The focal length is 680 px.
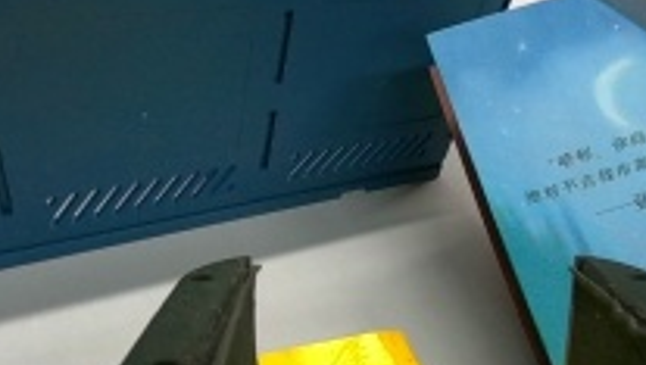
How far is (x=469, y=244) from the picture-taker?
263mm

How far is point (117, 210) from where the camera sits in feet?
0.732

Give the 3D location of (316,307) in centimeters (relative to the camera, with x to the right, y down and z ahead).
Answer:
(-0.2, 4.3, 22.7)

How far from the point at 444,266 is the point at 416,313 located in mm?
27

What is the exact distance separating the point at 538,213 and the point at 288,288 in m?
0.088

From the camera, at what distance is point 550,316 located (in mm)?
183

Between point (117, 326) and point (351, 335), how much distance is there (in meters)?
0.074

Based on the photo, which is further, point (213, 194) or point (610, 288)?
point (213, 194)

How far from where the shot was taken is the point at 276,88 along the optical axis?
8.57 inches

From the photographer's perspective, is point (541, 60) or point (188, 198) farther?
point (188, 198)

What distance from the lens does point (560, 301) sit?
0.183 meters

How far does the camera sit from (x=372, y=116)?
0.247m

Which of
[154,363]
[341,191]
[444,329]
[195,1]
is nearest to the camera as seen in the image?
[154,363]

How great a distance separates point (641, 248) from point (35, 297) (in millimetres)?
180

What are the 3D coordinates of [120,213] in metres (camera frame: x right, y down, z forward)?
(-0.065, 0.011, 0.223)

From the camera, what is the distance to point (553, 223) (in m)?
0.190

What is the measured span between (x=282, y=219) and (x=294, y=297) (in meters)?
0.036

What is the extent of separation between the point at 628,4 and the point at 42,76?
0.169 m

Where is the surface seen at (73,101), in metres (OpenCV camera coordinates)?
(-0.067, -0.021, 0.189)

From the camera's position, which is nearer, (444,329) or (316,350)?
(316,350)

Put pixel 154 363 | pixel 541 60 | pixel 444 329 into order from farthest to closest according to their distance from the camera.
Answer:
1. pixel 444 329
2. pixel 541 60
3. pixel 154 363

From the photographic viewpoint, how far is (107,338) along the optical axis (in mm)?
203

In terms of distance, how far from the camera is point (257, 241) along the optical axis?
0.799 feet
